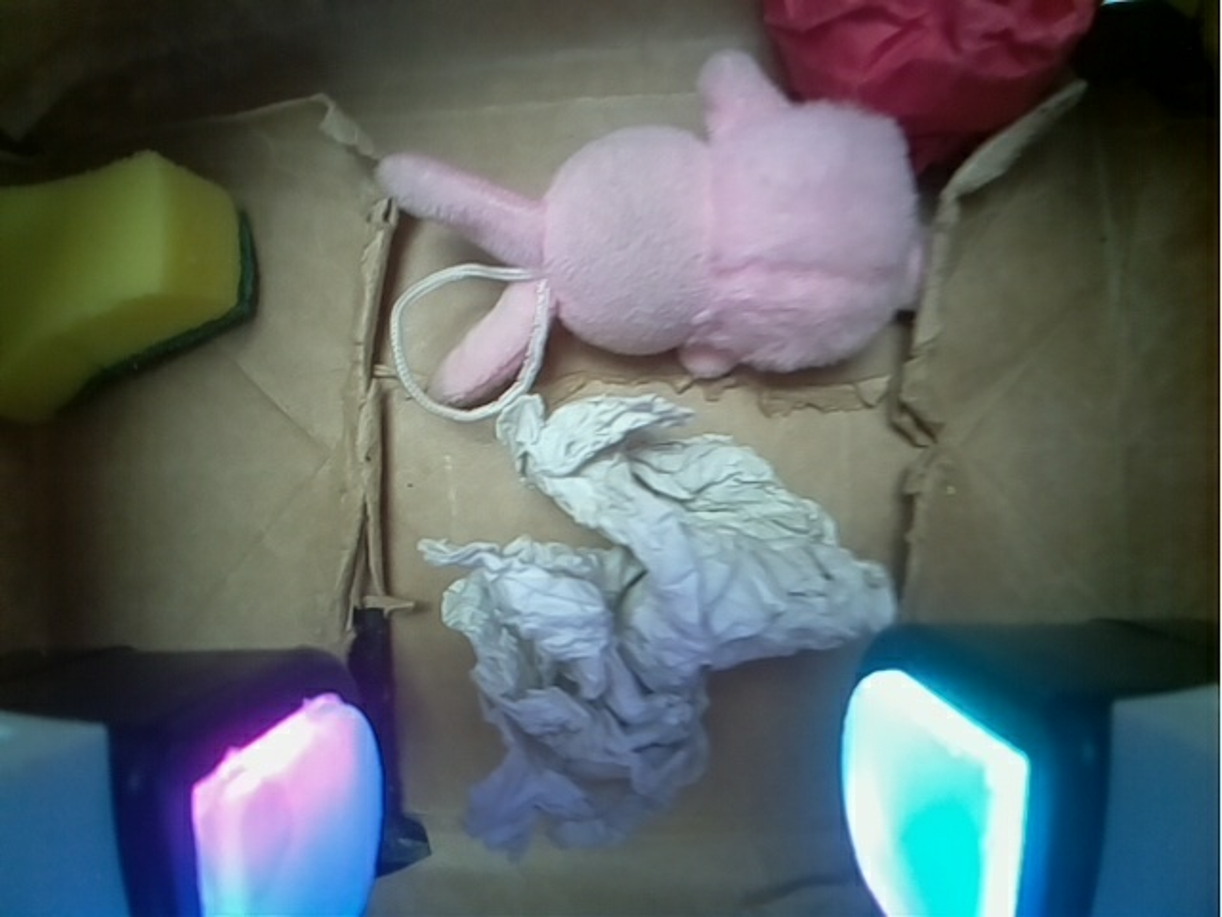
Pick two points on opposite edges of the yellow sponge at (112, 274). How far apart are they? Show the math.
Real size ≈ 3.8 cm
Endpoints: (86, 172), (136, 364)
Size in pixels = √((136 - 86)² + (364 - 172)²) = 198 px
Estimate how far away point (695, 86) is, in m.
0.125
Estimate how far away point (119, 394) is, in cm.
13.4
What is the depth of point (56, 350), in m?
0.112
